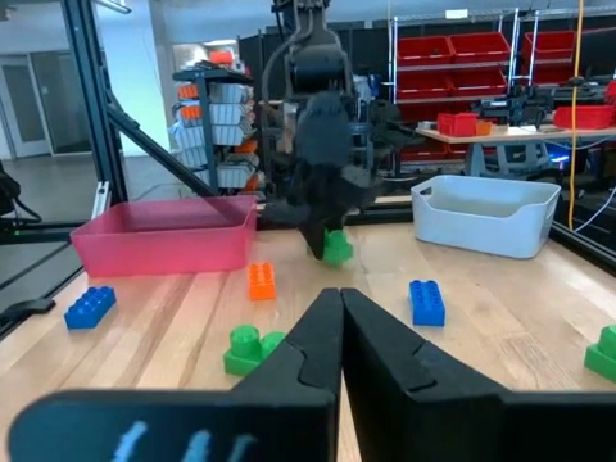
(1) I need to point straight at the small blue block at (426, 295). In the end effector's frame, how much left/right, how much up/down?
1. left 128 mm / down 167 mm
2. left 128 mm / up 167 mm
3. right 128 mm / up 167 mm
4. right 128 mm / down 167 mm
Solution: 4
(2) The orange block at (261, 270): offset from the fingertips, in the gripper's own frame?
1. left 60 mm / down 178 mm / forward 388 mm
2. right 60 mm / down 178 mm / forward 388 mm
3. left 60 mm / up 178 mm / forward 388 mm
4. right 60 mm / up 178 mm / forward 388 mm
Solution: 1
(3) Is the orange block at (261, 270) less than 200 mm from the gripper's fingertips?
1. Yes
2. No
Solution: 2
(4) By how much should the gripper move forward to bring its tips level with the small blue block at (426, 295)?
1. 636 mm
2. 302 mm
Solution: 2
